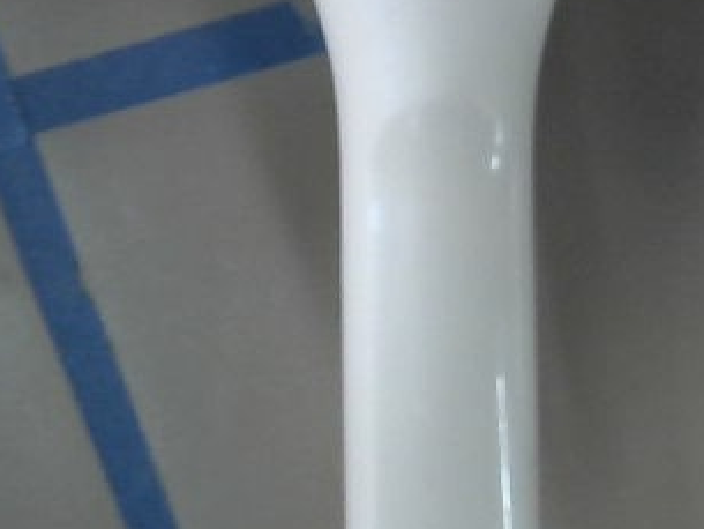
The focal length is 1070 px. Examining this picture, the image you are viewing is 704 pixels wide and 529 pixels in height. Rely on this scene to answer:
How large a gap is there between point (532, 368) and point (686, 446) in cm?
10.3

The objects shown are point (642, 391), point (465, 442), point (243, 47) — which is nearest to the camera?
point (465, 442)

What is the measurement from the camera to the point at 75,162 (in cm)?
19.1

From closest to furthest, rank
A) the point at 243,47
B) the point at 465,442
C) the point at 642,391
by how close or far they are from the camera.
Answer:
the point at 465,442 < the point at 243,47 < the point at 642,391

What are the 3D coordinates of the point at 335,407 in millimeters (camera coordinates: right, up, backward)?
(-3, -28, -208)

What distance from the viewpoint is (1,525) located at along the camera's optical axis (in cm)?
20.9

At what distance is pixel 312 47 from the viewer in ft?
0.619

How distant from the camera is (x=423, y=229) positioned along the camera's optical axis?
4.84 inches

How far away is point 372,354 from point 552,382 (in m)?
0.095

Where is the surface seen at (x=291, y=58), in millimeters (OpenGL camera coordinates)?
(-10, 36, -189)

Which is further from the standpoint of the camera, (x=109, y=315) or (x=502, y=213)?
(x=109, y=315)

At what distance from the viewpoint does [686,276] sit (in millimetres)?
206

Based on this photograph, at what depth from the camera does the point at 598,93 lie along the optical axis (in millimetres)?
195

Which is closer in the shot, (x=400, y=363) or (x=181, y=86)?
(x=400, y=363)

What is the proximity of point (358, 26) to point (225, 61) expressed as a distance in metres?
0.066

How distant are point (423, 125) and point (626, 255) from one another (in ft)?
0.305

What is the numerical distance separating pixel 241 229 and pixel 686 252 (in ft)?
0.278

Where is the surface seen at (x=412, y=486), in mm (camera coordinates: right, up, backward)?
(7, -25, -121)

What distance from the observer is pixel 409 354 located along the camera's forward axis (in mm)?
122

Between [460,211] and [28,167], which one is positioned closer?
[460,211]

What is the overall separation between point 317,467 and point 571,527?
55 mm

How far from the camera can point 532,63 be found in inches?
5.10

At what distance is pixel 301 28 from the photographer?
0.616ft
